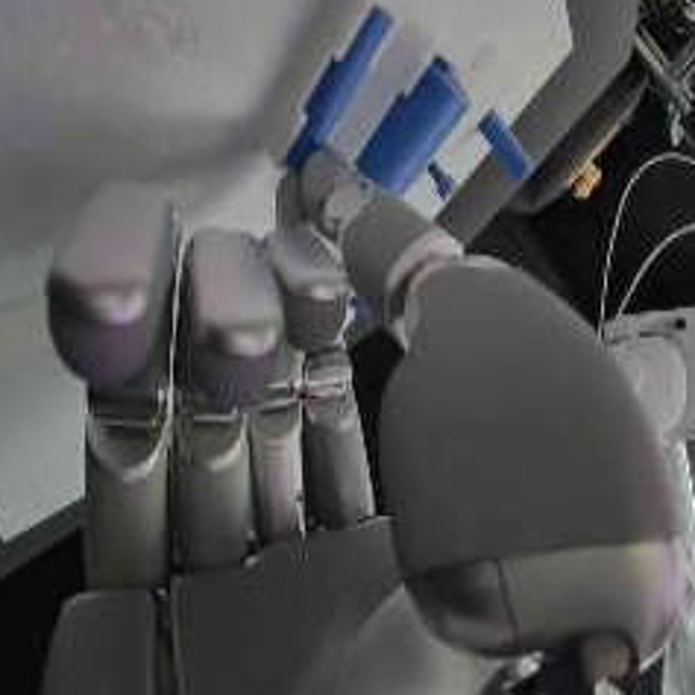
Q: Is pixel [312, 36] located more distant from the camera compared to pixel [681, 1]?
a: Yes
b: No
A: b
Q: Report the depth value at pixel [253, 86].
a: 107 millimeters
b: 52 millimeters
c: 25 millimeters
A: a
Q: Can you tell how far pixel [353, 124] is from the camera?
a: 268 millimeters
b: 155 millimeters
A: b
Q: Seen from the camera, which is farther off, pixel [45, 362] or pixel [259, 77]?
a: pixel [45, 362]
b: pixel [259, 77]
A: a
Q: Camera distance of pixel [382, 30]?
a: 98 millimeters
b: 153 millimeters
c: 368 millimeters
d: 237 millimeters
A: a
